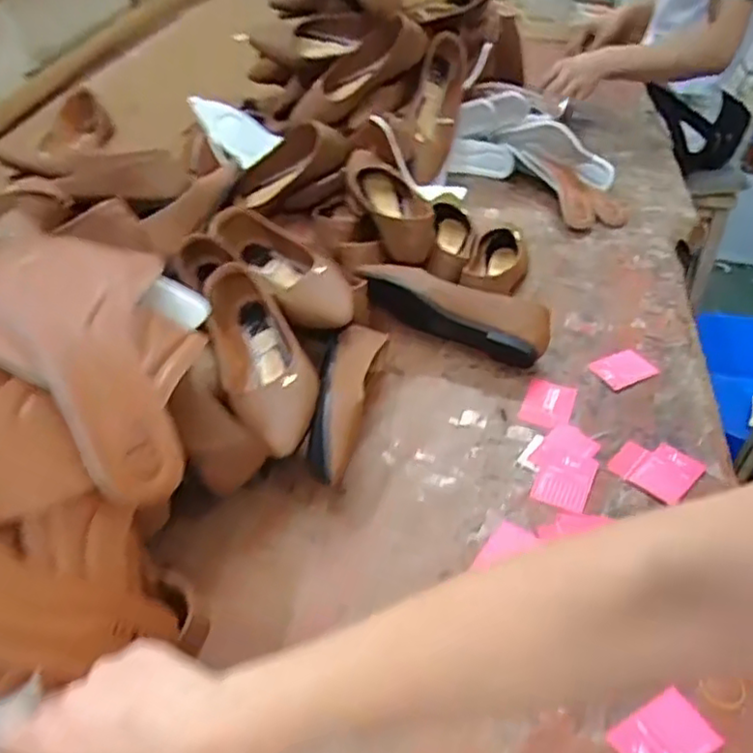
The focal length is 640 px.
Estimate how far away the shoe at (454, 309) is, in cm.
78.1
